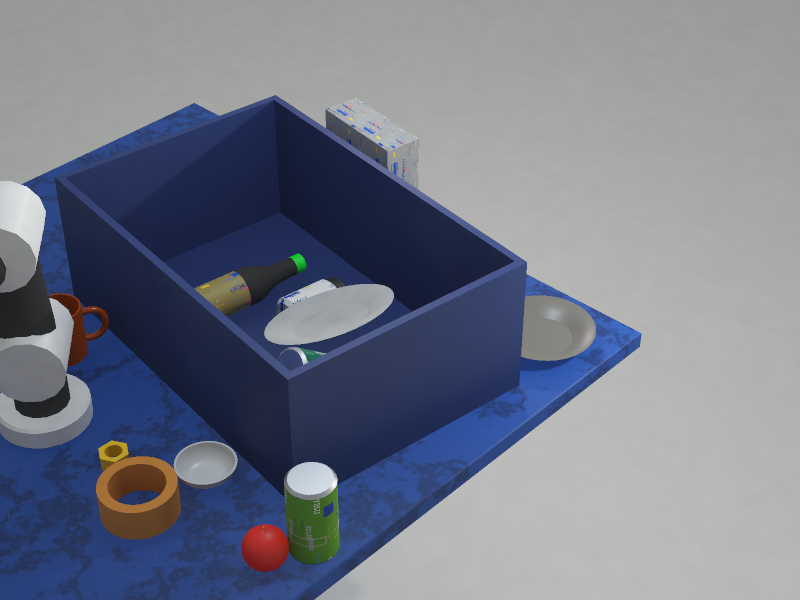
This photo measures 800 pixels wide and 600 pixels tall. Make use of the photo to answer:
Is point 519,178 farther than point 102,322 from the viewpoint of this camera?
Yes

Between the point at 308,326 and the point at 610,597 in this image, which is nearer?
the point at 308,326

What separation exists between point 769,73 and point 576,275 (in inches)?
51.85

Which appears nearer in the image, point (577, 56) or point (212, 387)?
point (212, 387)

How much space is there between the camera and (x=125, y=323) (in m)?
2.18

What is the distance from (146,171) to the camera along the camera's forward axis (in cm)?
226.9

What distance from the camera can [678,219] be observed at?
401.4 centimetres

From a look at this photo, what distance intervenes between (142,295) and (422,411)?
1.417 ft

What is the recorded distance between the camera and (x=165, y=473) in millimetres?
1919

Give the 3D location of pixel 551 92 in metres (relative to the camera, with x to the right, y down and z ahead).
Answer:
(0.474, -0.649, 4.585)

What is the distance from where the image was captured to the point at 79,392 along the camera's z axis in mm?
2069

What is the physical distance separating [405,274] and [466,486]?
40.99 inches

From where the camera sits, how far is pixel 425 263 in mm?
2190

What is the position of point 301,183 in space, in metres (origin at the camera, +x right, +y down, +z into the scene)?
(-0.161, -0.191, 2.399)

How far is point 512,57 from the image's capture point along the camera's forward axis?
187.88 inches

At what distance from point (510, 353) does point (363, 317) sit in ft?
0.71

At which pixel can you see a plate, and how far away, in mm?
(555, 329), 2236 mm

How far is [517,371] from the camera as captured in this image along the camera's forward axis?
6.945 feet
